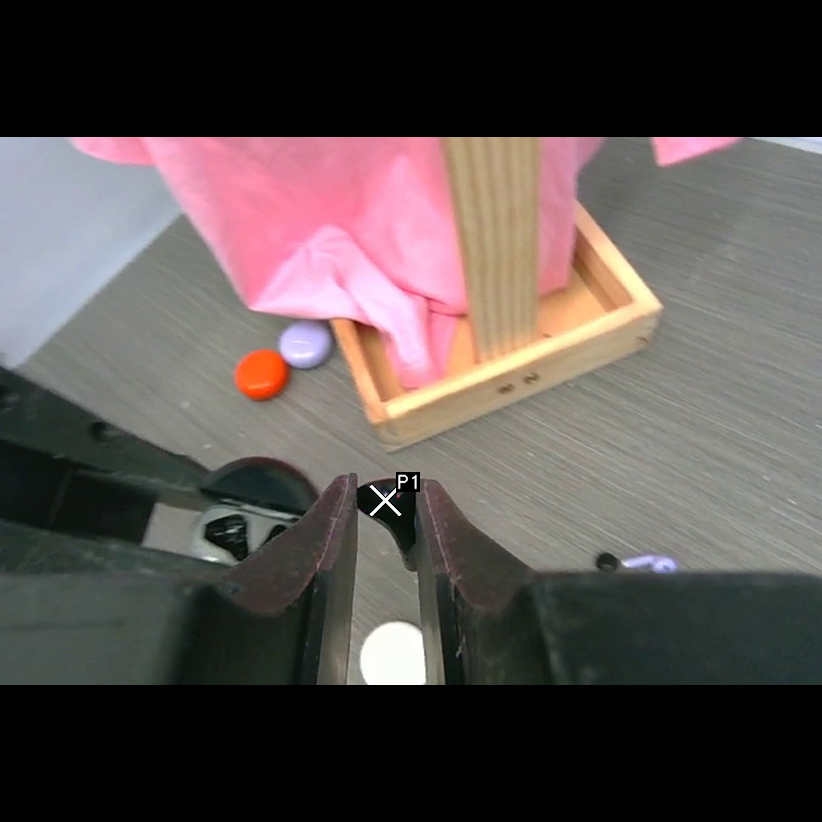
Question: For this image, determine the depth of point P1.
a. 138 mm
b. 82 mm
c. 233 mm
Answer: a

